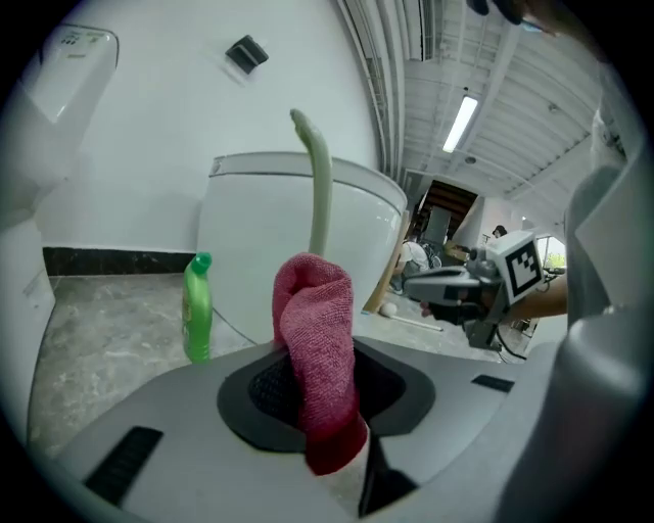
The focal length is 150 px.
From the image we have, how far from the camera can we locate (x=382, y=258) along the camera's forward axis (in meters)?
0.331

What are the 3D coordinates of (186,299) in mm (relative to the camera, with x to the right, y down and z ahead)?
(-234, 63, 210)

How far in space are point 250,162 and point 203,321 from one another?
1.236ft

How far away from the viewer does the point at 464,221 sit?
289.0 centimetres

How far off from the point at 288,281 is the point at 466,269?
25.3 cm

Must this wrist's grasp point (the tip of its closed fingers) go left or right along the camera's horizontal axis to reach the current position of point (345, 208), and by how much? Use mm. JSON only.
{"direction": "right", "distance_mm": 33}

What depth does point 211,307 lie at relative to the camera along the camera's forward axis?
238 millimetres

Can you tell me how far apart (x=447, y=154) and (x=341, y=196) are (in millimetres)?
3500

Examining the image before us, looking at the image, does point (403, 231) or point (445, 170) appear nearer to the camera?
point (403, 231)

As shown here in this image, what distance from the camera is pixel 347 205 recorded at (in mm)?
270

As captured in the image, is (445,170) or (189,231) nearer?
(189,231)

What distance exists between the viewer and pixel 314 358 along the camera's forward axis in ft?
0.237

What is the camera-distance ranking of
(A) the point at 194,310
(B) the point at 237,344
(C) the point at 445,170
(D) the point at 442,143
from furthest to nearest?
(C) the point at 445,170, (D) the point at 442,143, (B) the point at 237,344, (A) the point at 194,310

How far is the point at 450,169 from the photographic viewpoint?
2372 mm

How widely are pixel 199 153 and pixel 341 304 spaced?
0.762 m

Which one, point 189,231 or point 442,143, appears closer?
point 189,231

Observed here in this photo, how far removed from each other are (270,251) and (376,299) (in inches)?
31.73

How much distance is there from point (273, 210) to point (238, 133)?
0.601 metres

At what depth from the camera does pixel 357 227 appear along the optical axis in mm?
281

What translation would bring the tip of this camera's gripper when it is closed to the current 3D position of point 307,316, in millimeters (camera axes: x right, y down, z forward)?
(-17, -23, -26)

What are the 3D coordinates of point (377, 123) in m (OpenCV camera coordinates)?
(0.899, -2.327, 1.954)

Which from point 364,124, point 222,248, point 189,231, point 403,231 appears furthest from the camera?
point 364,124

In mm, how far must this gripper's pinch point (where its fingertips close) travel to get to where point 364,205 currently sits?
238

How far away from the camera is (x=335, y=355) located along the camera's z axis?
0.236 feet

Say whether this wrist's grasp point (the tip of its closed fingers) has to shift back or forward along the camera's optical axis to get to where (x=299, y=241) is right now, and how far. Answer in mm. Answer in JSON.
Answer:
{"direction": "forward", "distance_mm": 188}

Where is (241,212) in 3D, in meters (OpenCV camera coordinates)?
(-0.208, -0.129, 0.358)

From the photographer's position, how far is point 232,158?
36.7 centimetres
